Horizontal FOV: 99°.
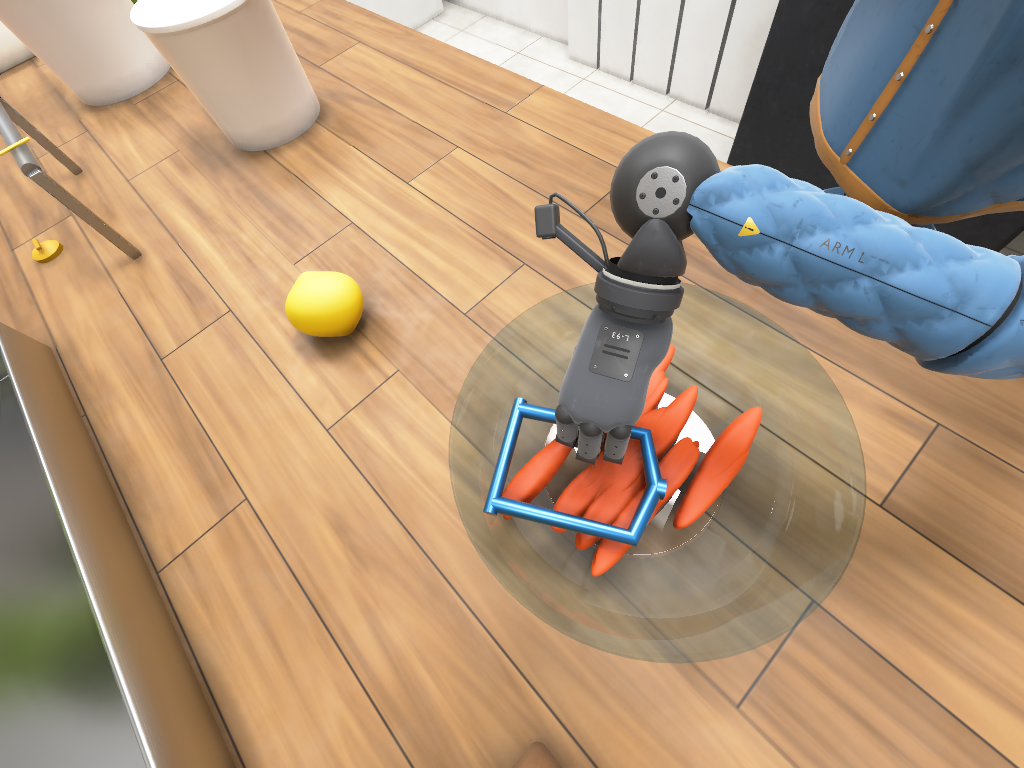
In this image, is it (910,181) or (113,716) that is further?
(910,181)

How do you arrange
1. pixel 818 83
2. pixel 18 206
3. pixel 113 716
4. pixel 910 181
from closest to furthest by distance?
pixel 113 716
pixel 910 181
pixel 818 83
pixel 18 206

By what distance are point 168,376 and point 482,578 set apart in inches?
21.64

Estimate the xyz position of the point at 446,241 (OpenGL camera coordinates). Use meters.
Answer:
(-0.103, 0.225, -0.690)

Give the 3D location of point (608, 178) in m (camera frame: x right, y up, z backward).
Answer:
(0.155, 0.331, -0.705)

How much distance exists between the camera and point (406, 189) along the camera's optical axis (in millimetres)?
762

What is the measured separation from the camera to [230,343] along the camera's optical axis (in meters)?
0.653

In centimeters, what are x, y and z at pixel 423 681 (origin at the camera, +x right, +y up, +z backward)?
(-8.5, -28.5, -41.9)

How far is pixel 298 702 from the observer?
1.396 feet

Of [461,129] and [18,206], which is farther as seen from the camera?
[18,206]

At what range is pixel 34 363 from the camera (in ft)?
2.065

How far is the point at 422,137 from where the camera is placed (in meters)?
0.826

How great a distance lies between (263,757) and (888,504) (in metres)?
0.648

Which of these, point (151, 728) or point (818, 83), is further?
point (818, 83)

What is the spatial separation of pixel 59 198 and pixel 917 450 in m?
1.176

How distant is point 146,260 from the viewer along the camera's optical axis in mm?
770

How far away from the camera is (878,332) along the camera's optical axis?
10.97 inches

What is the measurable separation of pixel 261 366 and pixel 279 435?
0.399ft

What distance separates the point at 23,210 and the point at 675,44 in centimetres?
234.8

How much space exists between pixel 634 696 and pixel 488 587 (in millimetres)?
162

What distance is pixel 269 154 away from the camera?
87.1cm

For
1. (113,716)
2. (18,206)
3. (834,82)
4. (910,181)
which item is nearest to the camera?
(113,716)

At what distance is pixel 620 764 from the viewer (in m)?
0.372
